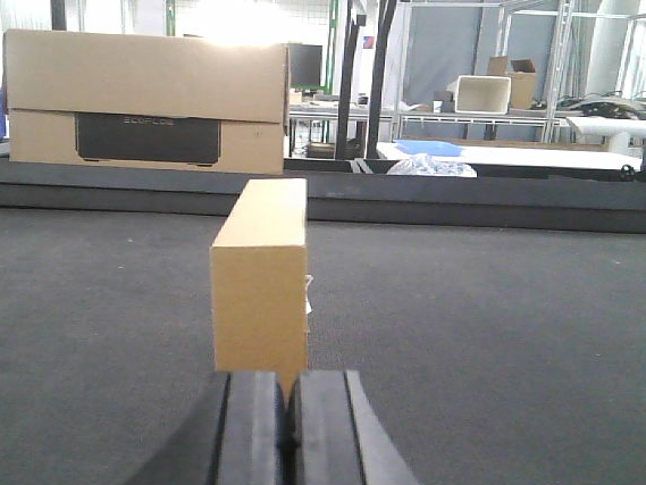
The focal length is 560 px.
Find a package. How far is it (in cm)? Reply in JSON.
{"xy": [97, 99], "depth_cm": 94.9}
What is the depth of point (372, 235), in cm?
90.1
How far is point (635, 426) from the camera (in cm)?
42.0
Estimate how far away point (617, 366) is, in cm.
51.1
